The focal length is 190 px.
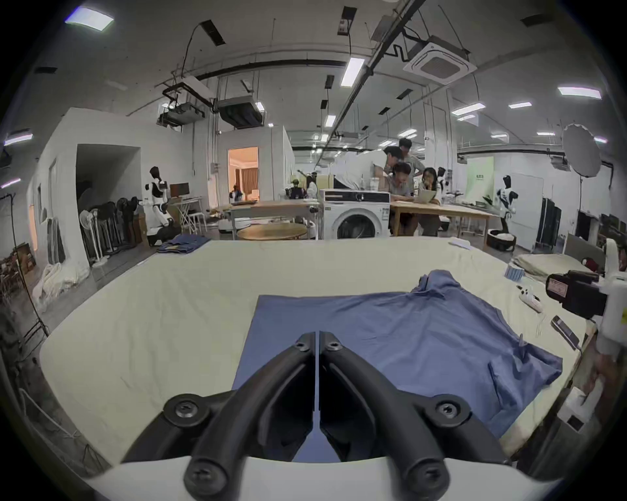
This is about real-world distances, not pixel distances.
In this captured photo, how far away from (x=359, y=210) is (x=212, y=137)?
604.6 centimetres

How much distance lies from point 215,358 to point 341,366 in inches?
12.86

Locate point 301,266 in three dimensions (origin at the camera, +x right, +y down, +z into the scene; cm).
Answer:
(-4.5, 5.9, 70.0)

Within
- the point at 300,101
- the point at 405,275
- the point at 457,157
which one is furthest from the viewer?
the point at 300,101

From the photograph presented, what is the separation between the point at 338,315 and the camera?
0.42 metres

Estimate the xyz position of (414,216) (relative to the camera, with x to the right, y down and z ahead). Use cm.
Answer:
(132.5, -45.3, 219.6)

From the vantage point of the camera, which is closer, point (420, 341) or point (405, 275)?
point (420, 341)

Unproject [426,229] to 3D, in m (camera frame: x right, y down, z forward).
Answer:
(1.547, -0.298, 2.253)

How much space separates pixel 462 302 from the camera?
411 mm

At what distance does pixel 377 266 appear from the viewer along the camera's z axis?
0.69m

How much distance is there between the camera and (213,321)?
38.2 centimetres

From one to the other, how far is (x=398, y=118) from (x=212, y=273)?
930.9 centimetres

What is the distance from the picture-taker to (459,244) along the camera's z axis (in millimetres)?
944

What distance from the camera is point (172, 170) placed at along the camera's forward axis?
405.3cm

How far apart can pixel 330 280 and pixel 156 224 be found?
4.27 metres

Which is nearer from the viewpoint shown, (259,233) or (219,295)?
(219,295)

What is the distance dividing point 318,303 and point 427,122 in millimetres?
7845

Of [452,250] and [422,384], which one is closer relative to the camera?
[422,384]

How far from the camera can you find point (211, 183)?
5253 millimetres

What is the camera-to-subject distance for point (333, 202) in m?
1.47

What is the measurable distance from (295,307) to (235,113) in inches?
228.61

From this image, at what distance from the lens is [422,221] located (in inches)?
91.18

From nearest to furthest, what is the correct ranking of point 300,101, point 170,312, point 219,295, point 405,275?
point 170,312, point 219,295, point 405,275, point 300,101
